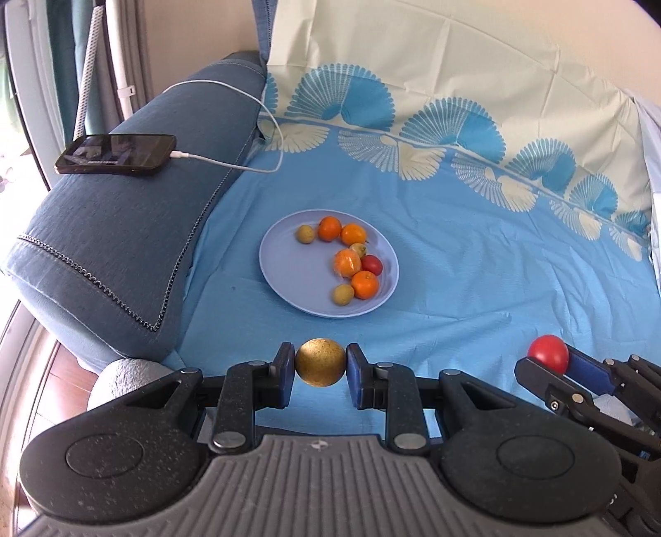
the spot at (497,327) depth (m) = 0.389
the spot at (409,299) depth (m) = 0.417
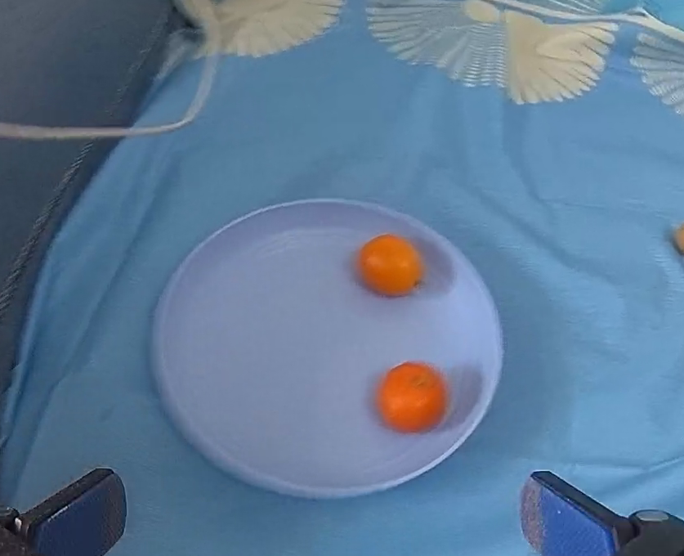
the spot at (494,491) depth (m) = 0.300
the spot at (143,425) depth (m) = 0.312
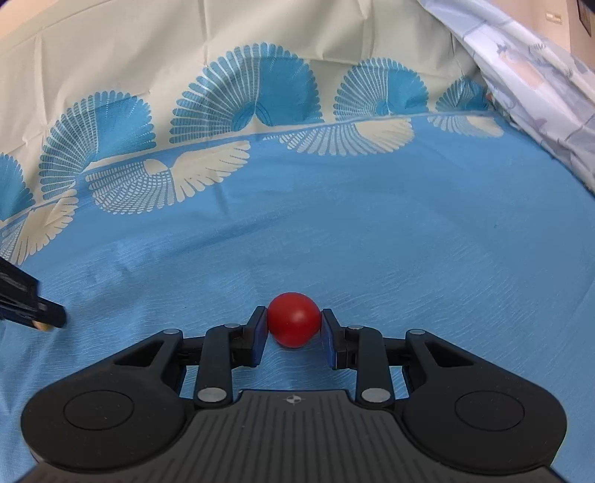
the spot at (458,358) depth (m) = 0.069
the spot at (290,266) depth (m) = 0.200
